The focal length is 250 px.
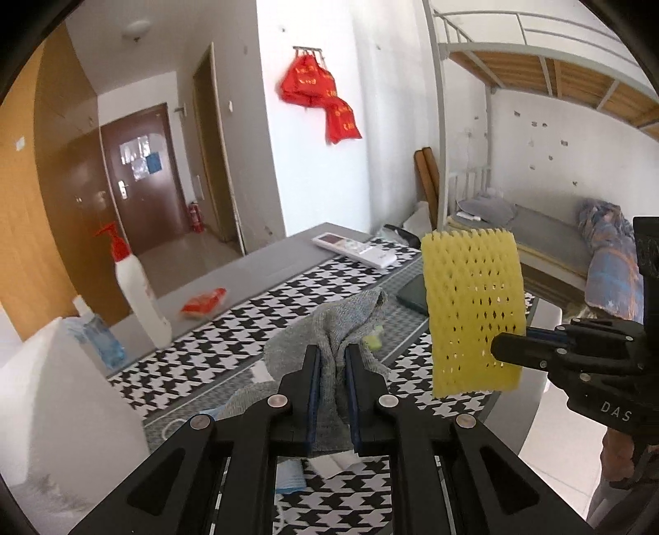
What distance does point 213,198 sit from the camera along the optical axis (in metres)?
2.396

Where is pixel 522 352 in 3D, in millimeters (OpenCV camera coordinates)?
(112, 39, 114)

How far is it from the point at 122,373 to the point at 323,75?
1498 mm

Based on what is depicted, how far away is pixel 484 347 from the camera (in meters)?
0.137

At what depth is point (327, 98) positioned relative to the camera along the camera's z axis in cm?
110.4

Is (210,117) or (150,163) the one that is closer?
(210,117)

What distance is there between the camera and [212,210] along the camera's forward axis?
8.551 feet

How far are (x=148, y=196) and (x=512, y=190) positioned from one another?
4155mm

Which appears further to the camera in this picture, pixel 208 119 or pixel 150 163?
pixel 150 163

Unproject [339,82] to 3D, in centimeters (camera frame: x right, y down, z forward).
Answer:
(4.9, -126.4, 120.2)

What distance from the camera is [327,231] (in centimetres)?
61.1

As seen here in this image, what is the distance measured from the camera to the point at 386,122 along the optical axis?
1.574m

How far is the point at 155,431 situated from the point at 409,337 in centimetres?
32.7

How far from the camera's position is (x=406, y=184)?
1992 millimetres

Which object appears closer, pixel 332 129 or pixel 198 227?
pixel 332 129

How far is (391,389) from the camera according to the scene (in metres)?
0.240

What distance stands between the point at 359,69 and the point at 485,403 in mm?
1881
